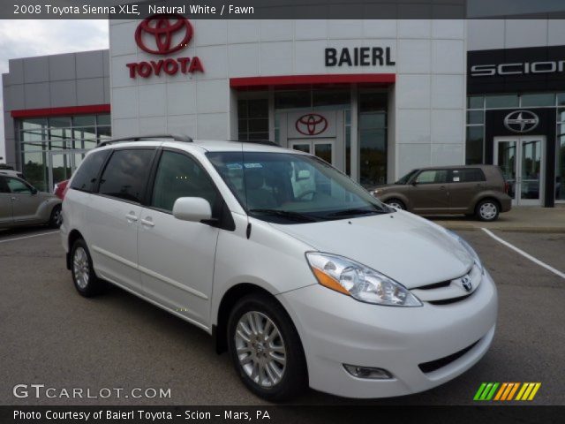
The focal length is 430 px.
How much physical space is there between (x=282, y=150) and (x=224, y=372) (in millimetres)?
2035

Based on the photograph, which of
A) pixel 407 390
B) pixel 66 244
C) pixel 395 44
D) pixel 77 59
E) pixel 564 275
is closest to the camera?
pixel 407 390

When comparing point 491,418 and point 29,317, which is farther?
point 29,317

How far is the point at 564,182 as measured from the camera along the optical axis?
17531mm

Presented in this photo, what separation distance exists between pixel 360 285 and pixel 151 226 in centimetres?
202

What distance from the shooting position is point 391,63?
1584 centimetres

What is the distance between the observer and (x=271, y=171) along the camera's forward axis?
3.63m

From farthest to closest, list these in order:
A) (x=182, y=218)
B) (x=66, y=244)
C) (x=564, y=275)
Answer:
(x=564, y=275) > (x=66, y=244) > (x=182, y=218)

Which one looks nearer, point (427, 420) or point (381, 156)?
point (427, 420)

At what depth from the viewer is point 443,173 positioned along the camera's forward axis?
12695mm

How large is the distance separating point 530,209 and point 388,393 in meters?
16.3

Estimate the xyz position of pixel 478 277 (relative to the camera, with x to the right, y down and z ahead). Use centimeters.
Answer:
(135, 45, 298)

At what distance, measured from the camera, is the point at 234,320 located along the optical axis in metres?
2.95

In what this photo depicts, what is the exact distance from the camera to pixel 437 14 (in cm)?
1588

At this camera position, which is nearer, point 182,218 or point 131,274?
point 182,218

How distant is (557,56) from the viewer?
55.2ft

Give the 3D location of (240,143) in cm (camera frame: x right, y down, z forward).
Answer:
(-40, -65, 412)

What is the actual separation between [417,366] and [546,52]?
18.8m

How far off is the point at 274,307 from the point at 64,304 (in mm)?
3316

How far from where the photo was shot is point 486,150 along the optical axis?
57.4 ft

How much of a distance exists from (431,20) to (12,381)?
666 inches

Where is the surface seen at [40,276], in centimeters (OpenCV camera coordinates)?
(-347, 93, 618)

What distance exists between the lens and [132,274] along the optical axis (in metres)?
4.02
